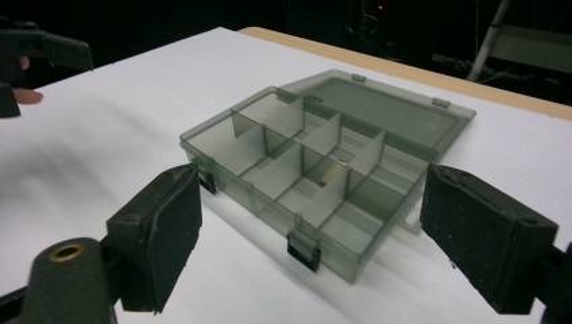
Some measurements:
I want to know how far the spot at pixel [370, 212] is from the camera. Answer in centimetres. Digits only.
24.6
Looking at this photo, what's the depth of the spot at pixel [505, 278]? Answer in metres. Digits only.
0.064
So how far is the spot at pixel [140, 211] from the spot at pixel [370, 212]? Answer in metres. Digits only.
0.212
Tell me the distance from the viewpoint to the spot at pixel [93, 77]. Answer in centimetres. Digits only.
47.4
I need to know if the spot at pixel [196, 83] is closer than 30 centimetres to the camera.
no
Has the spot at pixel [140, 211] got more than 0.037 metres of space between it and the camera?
yes
